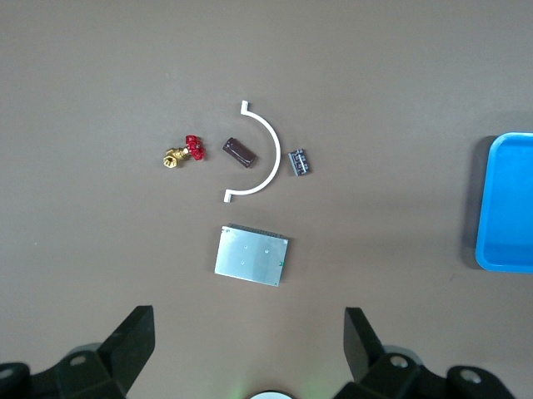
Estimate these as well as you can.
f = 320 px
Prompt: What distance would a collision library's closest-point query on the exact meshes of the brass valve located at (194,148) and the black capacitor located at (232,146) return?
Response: 1.4 inches

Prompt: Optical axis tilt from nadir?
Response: 8 degrees

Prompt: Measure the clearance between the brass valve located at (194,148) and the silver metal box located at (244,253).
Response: 5.4 inches

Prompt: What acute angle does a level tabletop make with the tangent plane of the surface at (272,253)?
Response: 0 degrees

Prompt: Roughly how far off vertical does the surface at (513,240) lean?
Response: 89 degrees

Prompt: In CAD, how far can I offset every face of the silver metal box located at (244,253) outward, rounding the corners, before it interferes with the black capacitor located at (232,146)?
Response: 4.4 inches

